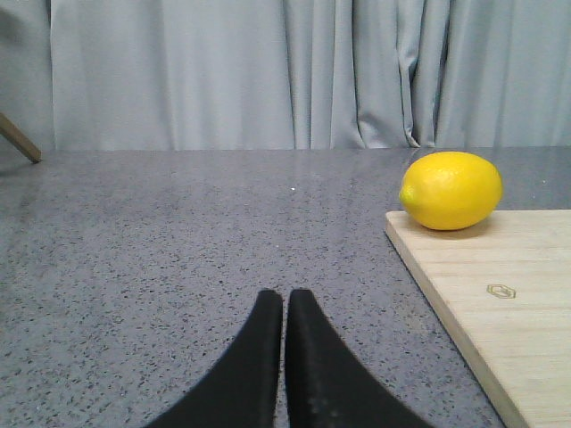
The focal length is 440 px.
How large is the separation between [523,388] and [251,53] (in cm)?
58.0

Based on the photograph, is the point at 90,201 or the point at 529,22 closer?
the point at 90,201

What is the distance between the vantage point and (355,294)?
1.025 ft

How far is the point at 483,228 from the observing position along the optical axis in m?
0.374

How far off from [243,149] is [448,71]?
13.65 inches

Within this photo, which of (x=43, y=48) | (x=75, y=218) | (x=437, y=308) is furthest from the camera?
(x=43, y=48)

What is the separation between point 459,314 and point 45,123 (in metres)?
0.661

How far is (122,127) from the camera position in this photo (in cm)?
69.7

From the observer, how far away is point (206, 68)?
68.2cm

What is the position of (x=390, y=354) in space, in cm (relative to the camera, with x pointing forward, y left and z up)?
(25.4, -6.0, -9.1)

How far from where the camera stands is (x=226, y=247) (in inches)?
15.11

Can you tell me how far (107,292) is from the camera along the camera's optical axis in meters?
0.315

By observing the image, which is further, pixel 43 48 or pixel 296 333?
pixel 43 48

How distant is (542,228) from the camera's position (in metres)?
0.376

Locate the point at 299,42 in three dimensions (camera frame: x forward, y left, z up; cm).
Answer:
(68.0, -2.0, 23.7)

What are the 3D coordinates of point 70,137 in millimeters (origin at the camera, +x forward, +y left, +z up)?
(696, 337, 91)

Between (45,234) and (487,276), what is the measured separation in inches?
14.72

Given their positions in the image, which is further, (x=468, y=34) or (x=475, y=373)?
(x=468, y=34)

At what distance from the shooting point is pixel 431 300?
0.962 ft

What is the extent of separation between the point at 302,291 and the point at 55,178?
548 mm

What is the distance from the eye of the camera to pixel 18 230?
1.372ft

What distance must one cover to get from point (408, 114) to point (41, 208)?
0.532m

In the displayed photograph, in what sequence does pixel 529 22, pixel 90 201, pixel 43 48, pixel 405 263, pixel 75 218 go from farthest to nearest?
1. pixel 529 22
2. pixel 43 48
3. pixel 90 201
4. pixel 75 218
5. pixel 405 263
